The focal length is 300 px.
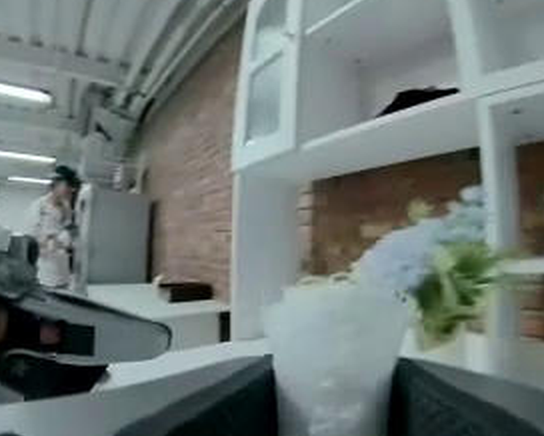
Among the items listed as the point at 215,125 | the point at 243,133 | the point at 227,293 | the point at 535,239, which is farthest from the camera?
the point at 215,125

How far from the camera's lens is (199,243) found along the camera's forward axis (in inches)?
74.75

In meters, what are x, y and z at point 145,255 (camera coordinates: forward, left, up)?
(2.731, 1.160, -0.335)

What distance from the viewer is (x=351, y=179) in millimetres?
938

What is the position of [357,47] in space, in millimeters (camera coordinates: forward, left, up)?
(729, -217, 468)

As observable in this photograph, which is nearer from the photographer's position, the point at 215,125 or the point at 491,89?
the point at 491,89

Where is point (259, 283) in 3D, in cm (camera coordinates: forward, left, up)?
(93.1, 4.3, -20.0)

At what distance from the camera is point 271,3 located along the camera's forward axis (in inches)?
33.72

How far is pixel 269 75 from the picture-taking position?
0.82 metres

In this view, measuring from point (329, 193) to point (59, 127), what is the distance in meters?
4.53

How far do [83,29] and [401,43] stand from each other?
3031 millimetres

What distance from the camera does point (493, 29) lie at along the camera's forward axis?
0.45 metres

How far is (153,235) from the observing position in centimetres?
280.4

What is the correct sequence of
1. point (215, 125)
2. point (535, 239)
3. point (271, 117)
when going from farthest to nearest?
point (215, 125)
point (271, 117)
point (535, 239)

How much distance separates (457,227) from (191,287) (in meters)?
1.56

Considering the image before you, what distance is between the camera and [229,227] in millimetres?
1582

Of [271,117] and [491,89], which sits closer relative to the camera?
[491,89]

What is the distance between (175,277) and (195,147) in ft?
3.11

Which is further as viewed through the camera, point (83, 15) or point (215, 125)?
point (83, 15)

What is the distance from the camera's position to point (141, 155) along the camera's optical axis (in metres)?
3.65

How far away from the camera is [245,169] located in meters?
0.88

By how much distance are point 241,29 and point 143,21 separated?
4.010ft

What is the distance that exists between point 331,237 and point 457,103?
0.65m
